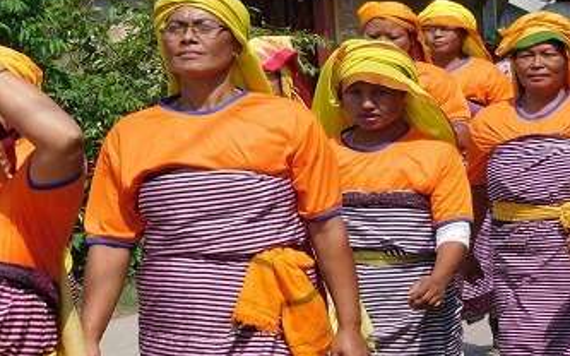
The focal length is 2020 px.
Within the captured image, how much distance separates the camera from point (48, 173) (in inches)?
181

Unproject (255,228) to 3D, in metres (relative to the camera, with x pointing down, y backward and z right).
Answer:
(0.14, -5.68, -0.08)

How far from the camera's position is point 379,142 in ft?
23.4

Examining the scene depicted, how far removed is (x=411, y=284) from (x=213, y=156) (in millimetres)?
1626

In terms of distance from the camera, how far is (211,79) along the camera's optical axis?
5.84m

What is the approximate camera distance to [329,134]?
734cm

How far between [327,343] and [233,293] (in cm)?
36

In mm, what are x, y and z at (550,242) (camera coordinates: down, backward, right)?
(257, -8097, 1061)

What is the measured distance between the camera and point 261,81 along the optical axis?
19.6 feet

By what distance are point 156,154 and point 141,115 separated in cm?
21

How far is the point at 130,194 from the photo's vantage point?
5.75m

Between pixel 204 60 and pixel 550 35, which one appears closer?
pixel 204 60

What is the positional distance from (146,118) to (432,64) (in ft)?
15.2

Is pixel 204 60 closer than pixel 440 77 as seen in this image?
Yes

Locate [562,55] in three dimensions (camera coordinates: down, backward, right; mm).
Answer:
(-489, -8079, 1109)

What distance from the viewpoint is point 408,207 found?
23.1 feet

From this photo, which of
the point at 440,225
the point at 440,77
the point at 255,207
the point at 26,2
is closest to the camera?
the point at 255,207

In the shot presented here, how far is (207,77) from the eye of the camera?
19.1 feet

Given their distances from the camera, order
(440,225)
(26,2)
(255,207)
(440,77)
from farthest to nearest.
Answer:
(26,2) → (440,77) → (440,225) → (255,207)

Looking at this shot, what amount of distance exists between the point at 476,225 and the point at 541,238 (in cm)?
101

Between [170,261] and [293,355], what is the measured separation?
1.45 feet

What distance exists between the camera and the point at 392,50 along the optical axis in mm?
7083
